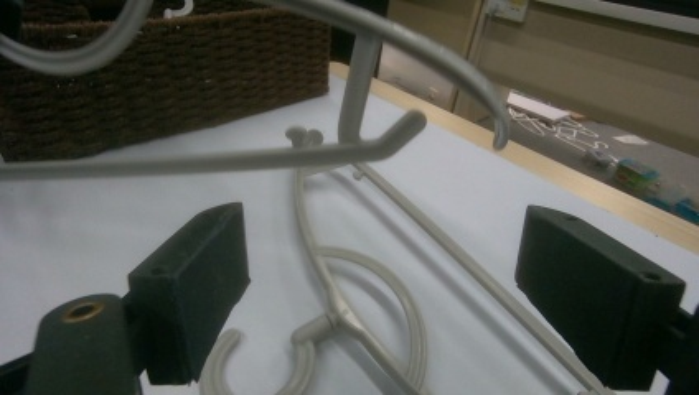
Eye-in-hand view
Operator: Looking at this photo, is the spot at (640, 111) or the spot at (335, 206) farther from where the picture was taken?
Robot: The spot at (640, 111)
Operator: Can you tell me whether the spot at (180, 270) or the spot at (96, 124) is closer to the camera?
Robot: The spot at (180, 270)
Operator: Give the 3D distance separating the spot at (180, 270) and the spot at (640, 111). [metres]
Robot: 1.720 meters
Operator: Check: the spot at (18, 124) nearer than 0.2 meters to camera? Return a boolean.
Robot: False
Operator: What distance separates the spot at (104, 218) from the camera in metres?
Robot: 0.296 meters
